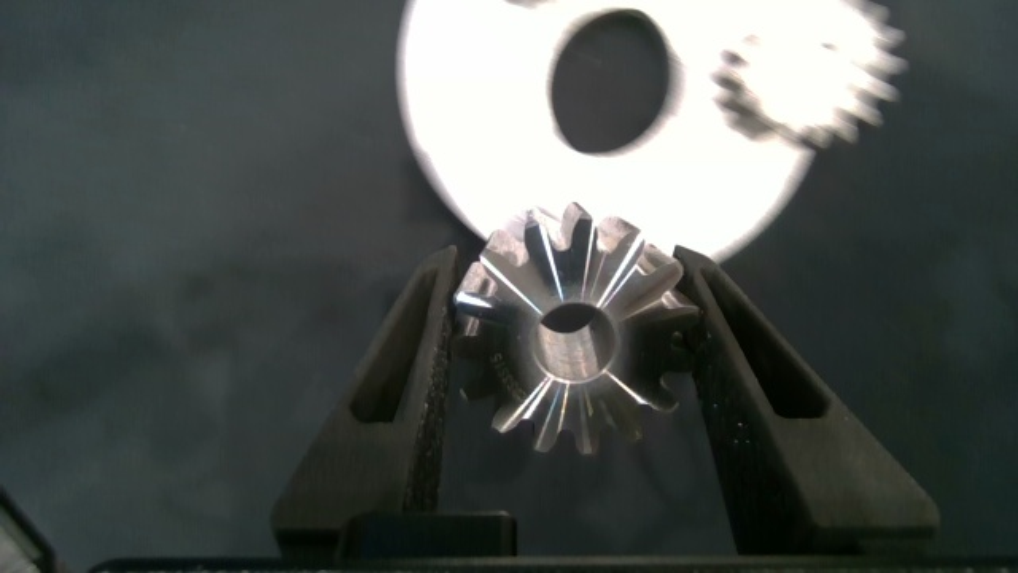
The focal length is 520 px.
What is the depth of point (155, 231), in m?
0.193
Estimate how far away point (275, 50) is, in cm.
17.9
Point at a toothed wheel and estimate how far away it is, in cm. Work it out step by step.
Position in the image: (575, 307)
Endpoints: (545, 214), (615, 429)
Apparent size = √((615 - 545)² + (429 - 214)²) = 226 px
Actual size ≈ 4.6 cm
Depth = focal length · actual size / apparent size = 520 · 4.6 / 226 = 10.6 cm
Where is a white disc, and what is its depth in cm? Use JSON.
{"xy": [697, 182], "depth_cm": 17.7}
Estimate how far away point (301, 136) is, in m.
0.184
